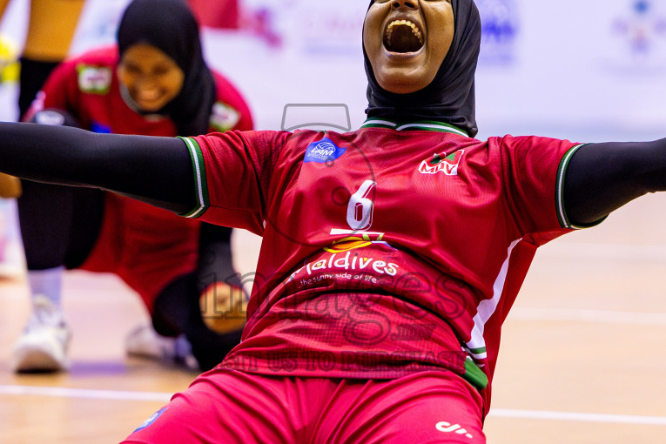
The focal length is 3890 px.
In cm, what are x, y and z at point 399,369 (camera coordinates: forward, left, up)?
(580, -10, -22)

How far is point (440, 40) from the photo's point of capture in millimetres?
6095

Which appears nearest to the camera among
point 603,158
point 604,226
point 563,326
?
point 603,158

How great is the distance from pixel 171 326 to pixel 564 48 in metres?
20.1

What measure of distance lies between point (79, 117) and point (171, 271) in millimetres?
494

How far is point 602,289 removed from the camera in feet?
44.1

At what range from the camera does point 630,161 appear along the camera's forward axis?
223 inches

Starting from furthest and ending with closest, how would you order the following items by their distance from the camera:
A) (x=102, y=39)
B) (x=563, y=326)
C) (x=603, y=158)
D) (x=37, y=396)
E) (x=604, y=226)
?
(x=102, y=39) → (x=604, y=226) → (x=563, y=326) → (x=37, y=396) → (x=603, y=158)

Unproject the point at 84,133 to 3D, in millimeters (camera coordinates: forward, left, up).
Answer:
(5926, 378, 135)

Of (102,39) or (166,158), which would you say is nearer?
(166,158)

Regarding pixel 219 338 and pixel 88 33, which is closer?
pixel 219 338

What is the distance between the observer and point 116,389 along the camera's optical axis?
9.46 metres

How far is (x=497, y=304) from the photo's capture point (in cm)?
616

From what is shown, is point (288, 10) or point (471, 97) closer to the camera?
point (471, 97)

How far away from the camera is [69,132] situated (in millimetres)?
5930

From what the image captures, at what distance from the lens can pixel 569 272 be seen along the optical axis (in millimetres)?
14515

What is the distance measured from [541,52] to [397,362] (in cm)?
2444

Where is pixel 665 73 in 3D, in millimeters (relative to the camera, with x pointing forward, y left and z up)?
(30115, -2577, 1150)

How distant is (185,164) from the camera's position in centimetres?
606

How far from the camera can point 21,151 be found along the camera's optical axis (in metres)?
5.82

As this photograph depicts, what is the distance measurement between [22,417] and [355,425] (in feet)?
10.1

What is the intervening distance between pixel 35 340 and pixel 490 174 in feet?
12.9

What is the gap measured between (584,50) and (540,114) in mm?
606
